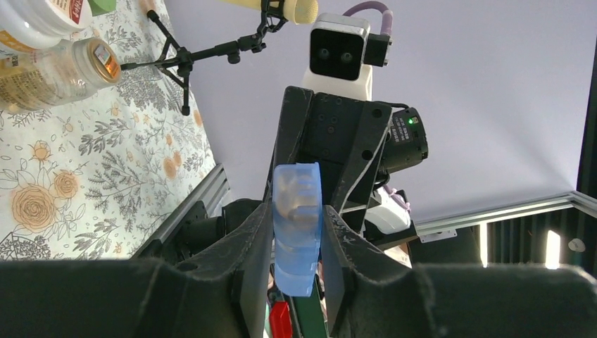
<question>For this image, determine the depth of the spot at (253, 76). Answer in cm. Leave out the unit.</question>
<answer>73.6</answer>
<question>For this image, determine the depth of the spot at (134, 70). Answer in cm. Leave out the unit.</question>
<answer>47.5</answer>
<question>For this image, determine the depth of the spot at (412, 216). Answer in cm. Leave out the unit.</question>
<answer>86.4</answer>
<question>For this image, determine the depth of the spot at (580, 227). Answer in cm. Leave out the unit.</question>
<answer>243.1</answer>
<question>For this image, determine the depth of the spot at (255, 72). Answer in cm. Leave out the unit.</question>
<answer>73.3</answer>
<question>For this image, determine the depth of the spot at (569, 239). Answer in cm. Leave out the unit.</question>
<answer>252.0</answer>
